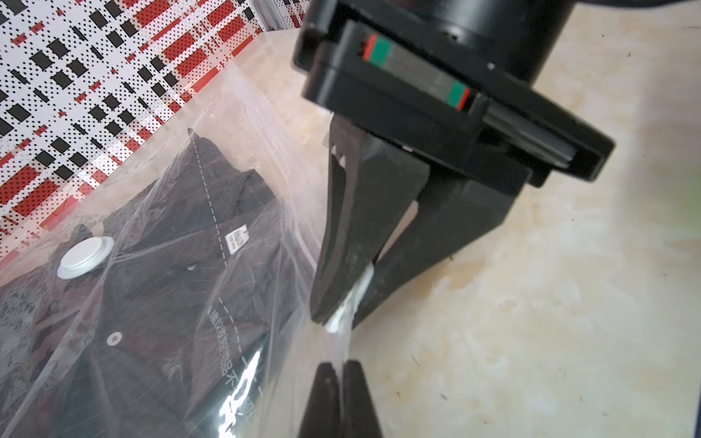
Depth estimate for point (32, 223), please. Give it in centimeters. Around 52.0 cm.
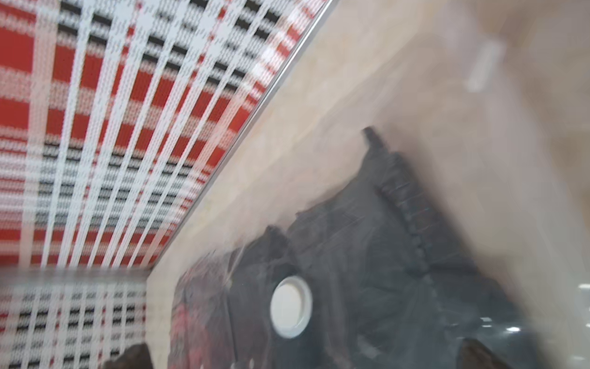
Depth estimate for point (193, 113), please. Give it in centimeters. Around 58.0 cm.
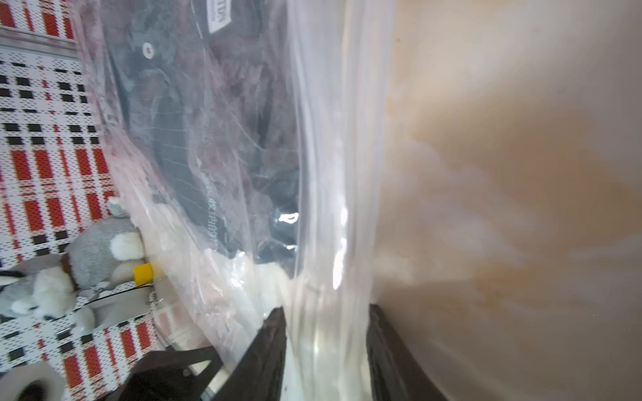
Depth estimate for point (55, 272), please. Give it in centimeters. Around 42.9 cm.
